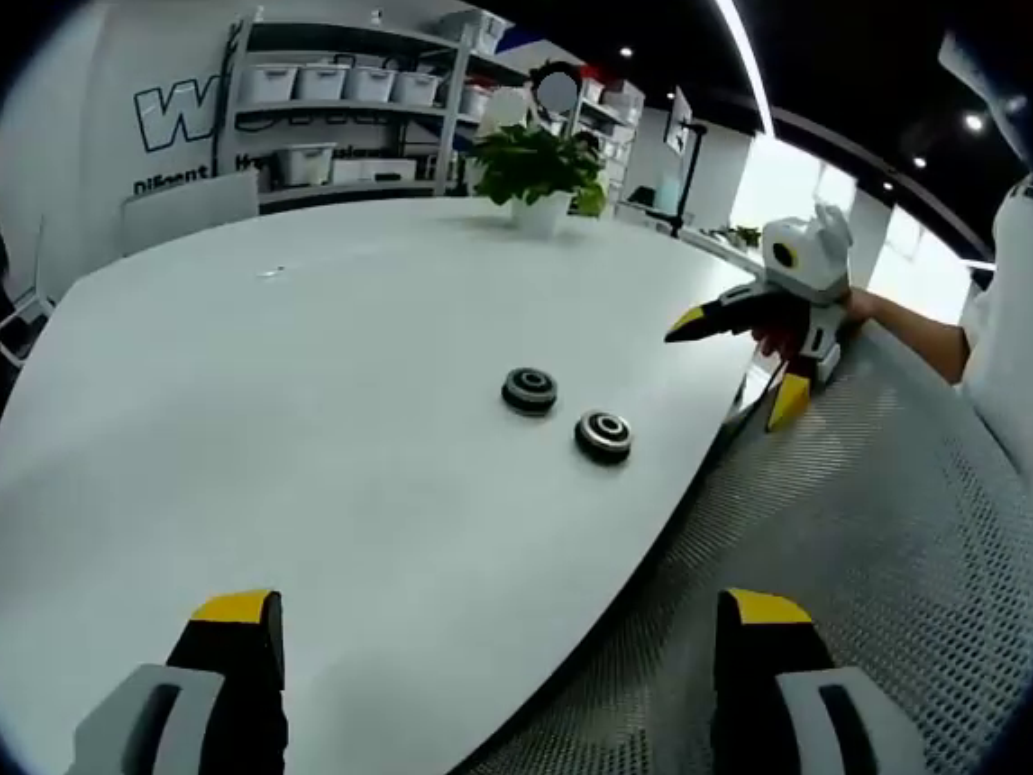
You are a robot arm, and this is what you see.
Query: Using top-left origin pixel coordinates, which of the small metal wheel at (601, 433) or the potted plant at (541, 172) has the maximum vertical coordinate?
Result: the small metal wheel
Query: With y pointing up, when moving the mouse from the potted plant at (541, 172) to the small metal wheel at (601, 433), is the vertical offset negative or positive?
Result: negative
